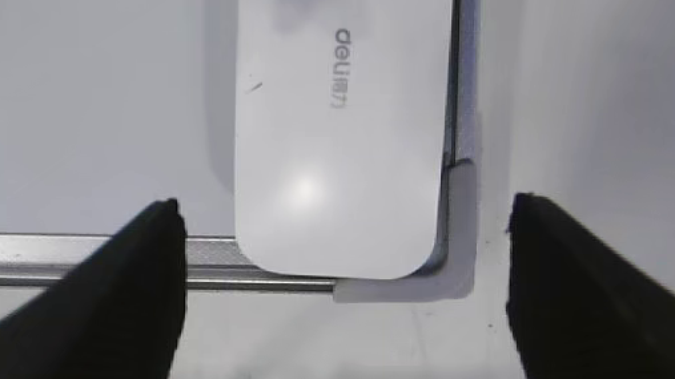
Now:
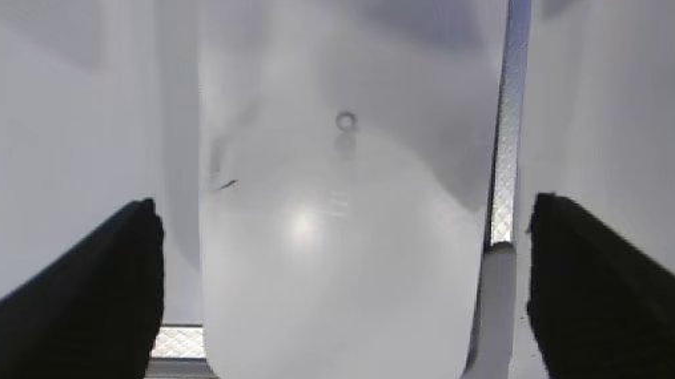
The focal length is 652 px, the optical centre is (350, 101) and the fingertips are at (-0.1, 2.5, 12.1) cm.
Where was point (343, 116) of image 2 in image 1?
[341, 32]
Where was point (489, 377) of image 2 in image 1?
[458, 276]
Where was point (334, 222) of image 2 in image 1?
[334, 116]
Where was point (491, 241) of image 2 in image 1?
[456, 157]
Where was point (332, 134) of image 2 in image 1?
[332, 46]
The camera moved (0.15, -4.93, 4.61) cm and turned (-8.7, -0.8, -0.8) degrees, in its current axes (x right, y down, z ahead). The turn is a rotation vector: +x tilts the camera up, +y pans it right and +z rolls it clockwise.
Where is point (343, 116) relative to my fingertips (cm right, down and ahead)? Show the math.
Match in image 1: (341, 32)
Lens distortion: small
With the camera's turn undone = (341, 32) rotated by (8.7, 0.8, 0.8) degrees = (352, -71)
Parallax in y = -71 - 116 = -187 px
Pixels from centre = -71 - 101 = -172 px
Depth = (focal length * move down - pixels from centre * move ahead) / parallax = (652 * (-4.93) - (-172) * 4.61) / (-187) = (-3214.36 - (-792.92)) / (-187) = -2421.44 / (-187) = 12.9 cm
Right of the camera = (x - centre x) * depth / focal length = (343 - 350) * 12.9 / 652 = -0.1 cm
Down from the camera = (y - centre y) * depth / focal length = (116 - 101) * 12.9 / 652 = 0.3 cm
Offset = (right, down, depth) - fingertips = (-0.1, 0.3, 12.9) - (-0.1, 2.5, 12.1) = (0.0, -2.2, 0.8) cm
Between the fingers? no
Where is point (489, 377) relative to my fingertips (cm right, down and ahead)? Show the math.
Match in image 1: (458, 276)
Lens distortion: small
With the camera's turn undone = (458, 276) rotated by (8.7, 0.8, 0.8) degrees = (462, 175)
Parallax in y = 175 - 377 = -202 px
Pixels from centre = 175 - 101 = 74 px
Depth = (focal length * move down - pixels from centre * move ahead) / parallax = (652 * (-4.93) - 74 * 4.61) / (-202) = (-3214.36 - 341.14) / (-202) = -3555.5 / (-202) = 17.6 cm
Right of the camera = (x - centre x) * depth / focal length = (489 - 350) * 17.6 / 652 = 3.8 cm
Down from the camera = (y - centre y) * depth / focal length = (377 - 101) * 17.6 / 652 = 7.5 cm
Offset = (right, down, depth) - fingertips = (3.8, 7.5, 17.6) - (-0.1, 2.5, 12.1) = (3.9, 5.0, 5.5) cm
Between the fingers? no
